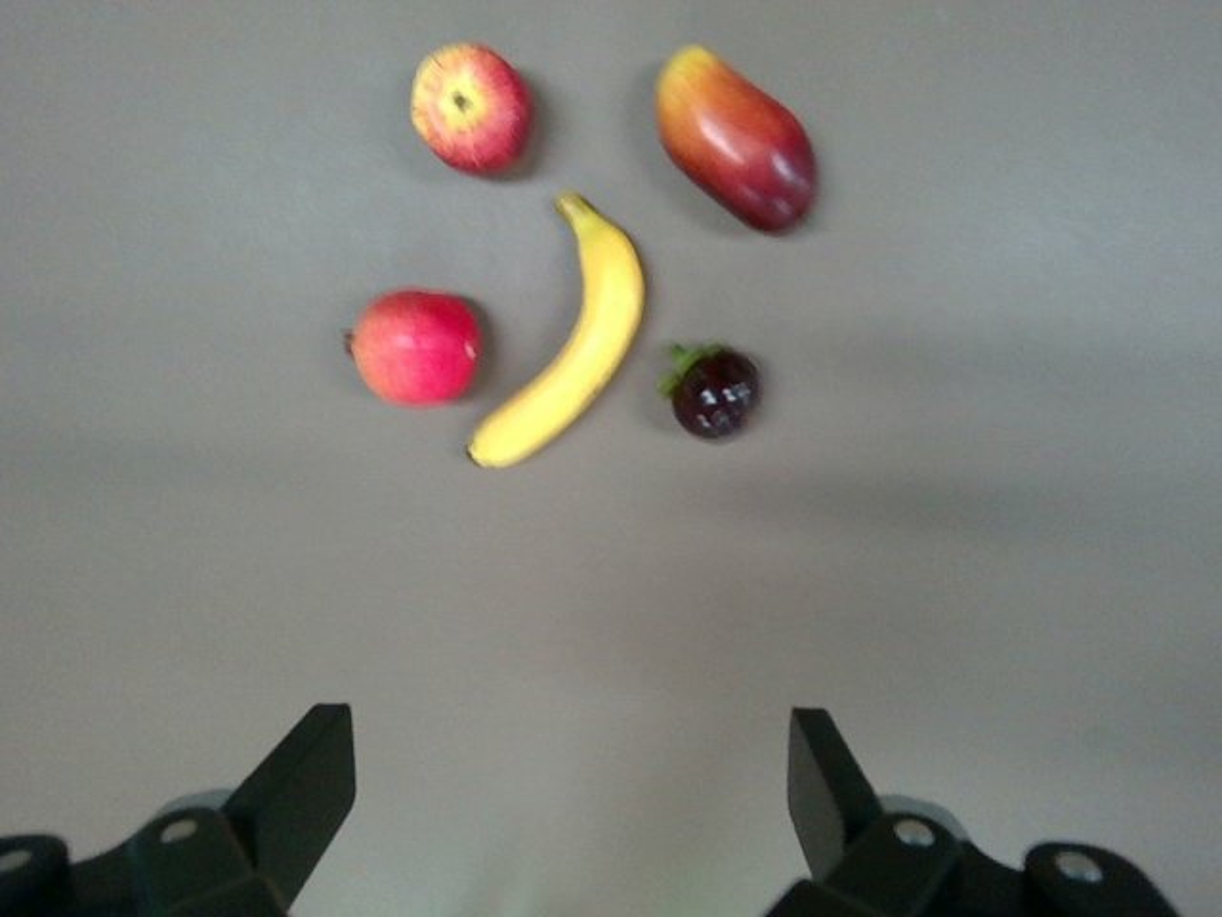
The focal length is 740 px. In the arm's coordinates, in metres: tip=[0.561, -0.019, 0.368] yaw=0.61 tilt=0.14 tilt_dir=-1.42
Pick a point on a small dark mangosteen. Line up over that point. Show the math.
Small dark mangosteen: at (715, 388)
Spot straight below the gripper: (636, 440)
Error right in the picture ≈ 0.051 m
Error up in the picture ≈ 0.042 m
Picture right, in the arm's axes = (cos(yaw), sin(yaw)) = (cos(0.61), sin(0.61)) = (0.820, 0.573)
Picture up, in the arm's axes = (-sin(yaw), cos(yaw)) = (-0.573, 0.820)
Move = error right × picture right + error up × picture up = 0.051 × (0.820, 0.573) + 0.042 × (-0.573, 0.820) = (0.018, 0.064) m
Goal = tip + move = (0.561, -0.019) + (0.018, 0.064) = (0.579, 0.045) m
Length of the move = √(0.018² + 0.064²) = 0.066 m
Lined up already (within 0.02 m)? 0.066 ≥ 0.02, so no
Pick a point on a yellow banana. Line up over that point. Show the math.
Yellow banana: at (575, 344)
Spot straight below the gripper: (636, 440)
Error right in the picture ≈ -0.038 m
Error up in the picture ≈ 0.070 m
Picture right, in the arm's axes = (cos(yaw), sin(yaw)) = (cos(0.61), sin(0.61)) = (0.820, 0.573)
Picture up, in the arm's axes = (-sin(yaw), cos(yaw)) = (-0.573, 0.820)
Move = error right × picture right + error up × picture up = -0.038 × (0.820, 0.573) + 0.070 × (-0.573, 0.820) = (-0.071, 0.036) m
Goal = tip + move = (0.561, -0.019) + (-0.071, 0.036) = (0.490, 0.017) m
Length of the move = √((-0.071)² + 0.036²) = 0.080 m
Lined up already (within 0.02 m)? 0.080 ≥ 0.02, so no
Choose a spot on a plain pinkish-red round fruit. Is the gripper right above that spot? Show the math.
Plain pinkish-red round fruit: at (415, 344)
Spot straight below the gripper: (636, 440)
Error right in the picture ≈ -0.132 m
Error up in the picture ≈ 0.074 m
Picture right, in the arm's axes = (cos(yaw), sin(yaw)) = (cos(0.61), sin(0.61)) = (0.820, 0.573)
Picture up, in the arm's axes = (-sin(yaw), cos(yaw)) = (-0.573, 0.820)
Move = error right × picture right + error up × picture up = -0.132 × (0.820, 0.573) + 0.074 × (-0.573, 0.820) = (-0.151, -0.015) m
Goal = tip + move = (0.561, -0.019) + (-0.151, -0.015) = (0.410, -0.034) m
Length of the move = √((-0.151)² + (-0.015)²) = 0.152 m
Lined up (within 0.02 m)? 0.152 ≥ 0.02, so no
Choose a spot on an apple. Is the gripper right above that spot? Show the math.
Apple: at (472, 109)
Spot straight below the gripper: (636, 440)
Error right in the picture ≈ -0.089 m
Error up in the picture ≈ 0.206 m
Picture right, in the arm's axes = (cos(yaw), sin(yaw)) = (cos(0.61), sin(0.61)) = (0.820, 0.573)
Picture up, in the arm's axes = (-sin(yaw), cos(yaw)) = (-0.573, 0.820)
Move = error right × picture right + error up × picture up = -0.089 × (0.820, 0.573) + 0.206 × (-0.573, 0.820) = (-0.191, 0.118) m
Goal = tip + move = (0.561, -0.019) + (-0.191, 0.118) = (0.370, 0.099) m
Length of the move = √((-0.191)² + 0.118²) = 0.225 m
Lined up (within 0.02 m)? 0.225 ≥ 0.02, so no
